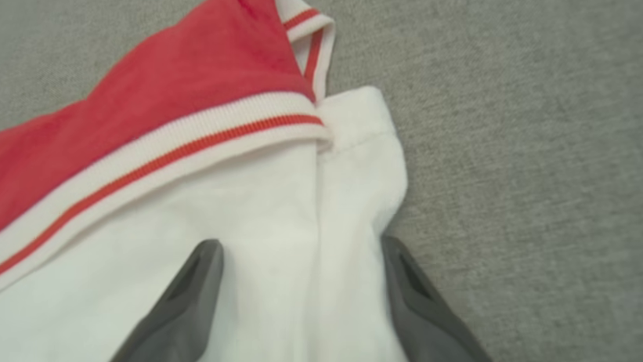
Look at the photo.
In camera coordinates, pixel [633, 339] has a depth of 8.1 centimetres.
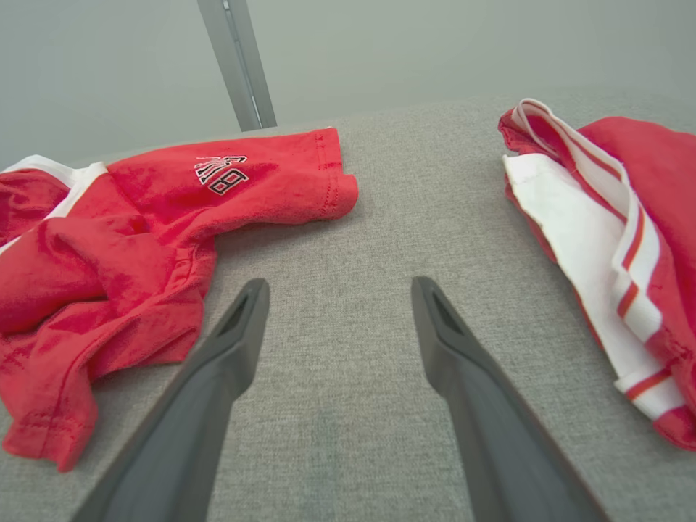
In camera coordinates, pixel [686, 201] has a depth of 17.0 centimetres.
